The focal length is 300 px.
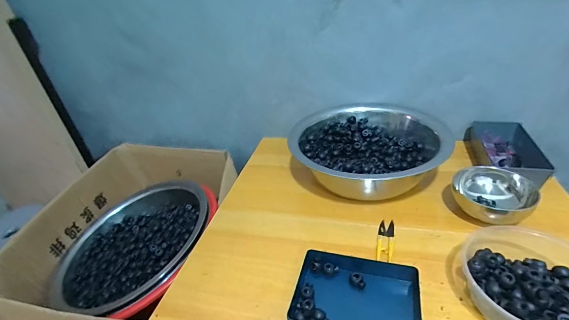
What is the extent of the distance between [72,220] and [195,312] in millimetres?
458

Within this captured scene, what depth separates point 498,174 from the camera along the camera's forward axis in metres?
0.463

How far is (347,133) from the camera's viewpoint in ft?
2.058

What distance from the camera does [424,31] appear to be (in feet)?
1.893

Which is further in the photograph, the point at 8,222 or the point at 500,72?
the point at 8,222

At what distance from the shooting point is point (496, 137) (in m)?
0.610

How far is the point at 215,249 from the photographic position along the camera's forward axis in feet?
1.558

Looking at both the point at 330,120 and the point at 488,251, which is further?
the point at 330,120

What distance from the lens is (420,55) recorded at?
602mm

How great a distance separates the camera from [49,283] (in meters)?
0.589

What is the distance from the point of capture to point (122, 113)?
0.890 m

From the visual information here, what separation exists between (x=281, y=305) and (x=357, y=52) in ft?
1.636

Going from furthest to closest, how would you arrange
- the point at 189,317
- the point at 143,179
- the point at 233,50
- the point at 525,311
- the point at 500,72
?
the point at 143,179 > the point at 233,50 > the point at 500,72 > the point at 189,317 > the point at 525,311

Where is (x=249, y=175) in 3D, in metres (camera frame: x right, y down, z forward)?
(-0.075, 0.033, 0.646)

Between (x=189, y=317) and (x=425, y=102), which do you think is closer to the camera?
(x=189, y=317)

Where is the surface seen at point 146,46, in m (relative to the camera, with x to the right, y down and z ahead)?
(-0.384, -0.315, 0.831)

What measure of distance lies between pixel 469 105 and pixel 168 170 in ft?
2.435

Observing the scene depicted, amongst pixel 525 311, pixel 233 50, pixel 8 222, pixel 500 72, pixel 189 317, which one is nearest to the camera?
pixel 525 311

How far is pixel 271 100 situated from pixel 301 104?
0.279ft

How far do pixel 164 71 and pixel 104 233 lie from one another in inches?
17.91

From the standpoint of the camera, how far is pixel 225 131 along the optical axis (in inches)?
33.99

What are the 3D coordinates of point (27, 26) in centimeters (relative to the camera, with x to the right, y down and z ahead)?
(-63.0, -32.9, 73.5)

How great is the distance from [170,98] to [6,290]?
0.570 metres
